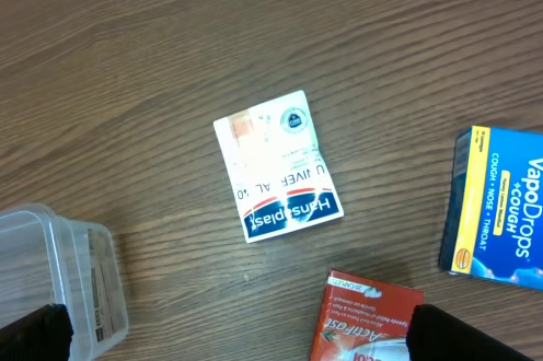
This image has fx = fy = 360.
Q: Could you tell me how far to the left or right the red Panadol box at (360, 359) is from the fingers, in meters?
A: 0.092 m right.
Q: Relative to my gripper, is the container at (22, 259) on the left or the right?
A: Left.
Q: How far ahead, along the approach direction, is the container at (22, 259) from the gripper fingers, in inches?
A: 9.0 in.
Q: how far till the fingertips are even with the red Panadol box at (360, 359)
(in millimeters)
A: 115 mm.
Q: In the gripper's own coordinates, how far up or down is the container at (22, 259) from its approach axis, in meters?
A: 0.140 m down.
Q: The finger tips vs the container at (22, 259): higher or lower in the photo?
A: Lower.
